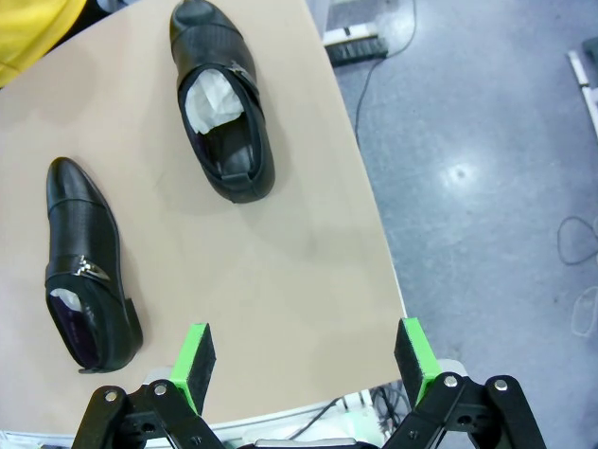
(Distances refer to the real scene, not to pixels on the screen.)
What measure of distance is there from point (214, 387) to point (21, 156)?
0.44 meters

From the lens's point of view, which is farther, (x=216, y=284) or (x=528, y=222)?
(x=528, y=222)

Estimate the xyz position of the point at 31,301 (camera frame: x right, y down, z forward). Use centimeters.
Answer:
(-40.9, 11.6, 40.3)

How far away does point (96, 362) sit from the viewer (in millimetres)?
312

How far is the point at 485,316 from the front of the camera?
1268 millimetres

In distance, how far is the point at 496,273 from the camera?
49.64 inches

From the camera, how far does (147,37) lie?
1.245ft

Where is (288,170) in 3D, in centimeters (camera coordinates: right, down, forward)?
(-1.2, -6.2, 38.6)

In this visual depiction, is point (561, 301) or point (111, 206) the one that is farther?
point (561, 301)

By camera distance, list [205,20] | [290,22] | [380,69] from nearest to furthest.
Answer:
1. [205,20]
2. [290,22]
3. [380,69]

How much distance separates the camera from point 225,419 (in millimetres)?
407

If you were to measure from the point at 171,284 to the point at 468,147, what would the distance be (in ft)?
4.12

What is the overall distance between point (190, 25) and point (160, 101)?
102 millimetres

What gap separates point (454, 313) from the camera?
1273 mm

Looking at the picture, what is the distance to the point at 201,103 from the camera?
319 mm

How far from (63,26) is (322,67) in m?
0.40

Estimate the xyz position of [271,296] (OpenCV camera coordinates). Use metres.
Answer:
(-0.033, 0.083, 0.395)

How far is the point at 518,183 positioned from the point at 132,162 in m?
1.42

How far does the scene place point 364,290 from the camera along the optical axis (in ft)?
1.29

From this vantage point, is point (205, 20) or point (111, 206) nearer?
point (205, 20)

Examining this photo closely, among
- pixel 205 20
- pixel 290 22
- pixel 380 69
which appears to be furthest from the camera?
pixel 380 69

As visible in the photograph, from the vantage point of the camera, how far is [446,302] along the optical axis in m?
1.27

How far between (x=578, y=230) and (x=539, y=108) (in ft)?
1.96
